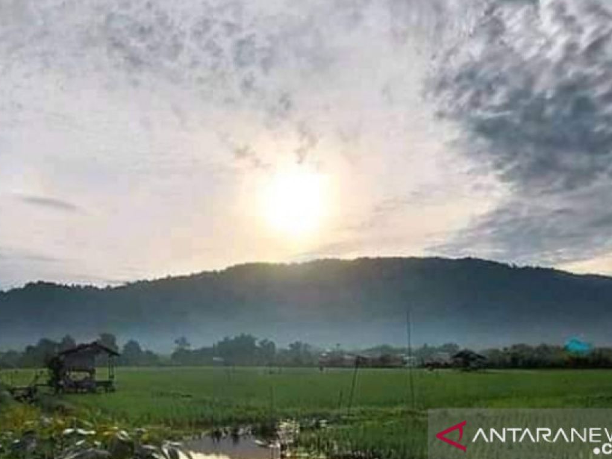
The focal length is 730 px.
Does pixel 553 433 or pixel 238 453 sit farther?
pixel 238 453

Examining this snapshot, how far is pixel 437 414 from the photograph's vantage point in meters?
14.7

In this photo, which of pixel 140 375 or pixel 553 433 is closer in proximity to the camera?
pixel 553 433

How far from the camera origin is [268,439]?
50.1 feet

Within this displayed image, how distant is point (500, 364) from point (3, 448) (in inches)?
1562

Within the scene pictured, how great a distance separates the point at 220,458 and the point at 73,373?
18.5 meters

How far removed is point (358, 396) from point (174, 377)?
68.8 ft

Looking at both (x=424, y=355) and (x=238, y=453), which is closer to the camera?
(x=238, y=453)

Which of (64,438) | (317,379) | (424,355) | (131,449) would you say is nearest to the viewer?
(131,449)

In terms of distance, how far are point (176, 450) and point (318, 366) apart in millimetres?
55094

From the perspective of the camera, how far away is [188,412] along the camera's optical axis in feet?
62.5

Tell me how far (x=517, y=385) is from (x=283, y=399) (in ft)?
25.2

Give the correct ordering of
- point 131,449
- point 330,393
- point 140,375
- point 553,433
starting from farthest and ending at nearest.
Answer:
point 140,375 > point 330,393 > point 553,433 > point 131,449

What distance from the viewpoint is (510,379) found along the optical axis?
27107 millimetres

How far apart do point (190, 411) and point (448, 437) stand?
10808 mm

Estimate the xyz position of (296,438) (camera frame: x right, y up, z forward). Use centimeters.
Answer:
(-19, -404, 1418)

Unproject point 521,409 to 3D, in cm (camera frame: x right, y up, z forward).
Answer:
(427, -356, 1464)

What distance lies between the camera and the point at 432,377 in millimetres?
31916

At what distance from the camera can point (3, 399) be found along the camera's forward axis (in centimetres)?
2176

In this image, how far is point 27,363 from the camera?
6074 centimetres

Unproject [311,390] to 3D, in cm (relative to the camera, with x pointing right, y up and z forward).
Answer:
(20, -583, 2664)

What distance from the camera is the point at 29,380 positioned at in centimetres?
3759

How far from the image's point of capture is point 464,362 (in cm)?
4196
